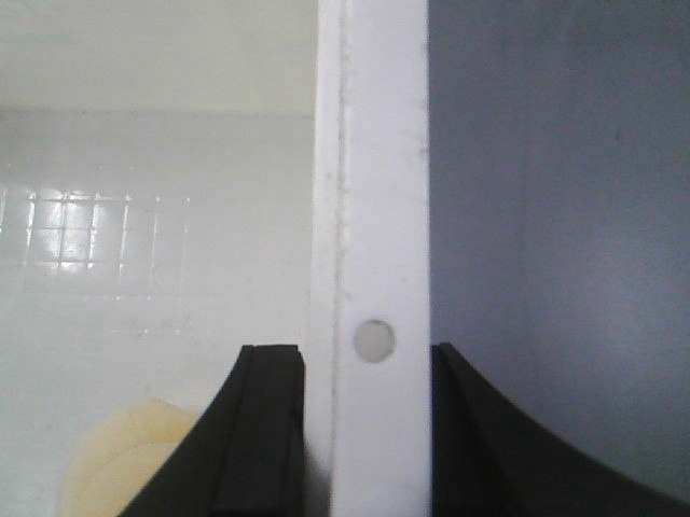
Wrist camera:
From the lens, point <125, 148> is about 42.5 cm away.
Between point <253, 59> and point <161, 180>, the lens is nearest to point <253, 59>.
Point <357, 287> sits 8.0 cm from the camera.
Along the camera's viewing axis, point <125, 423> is 30.1 cm out.
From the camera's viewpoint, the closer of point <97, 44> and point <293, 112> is point <97, 44>.
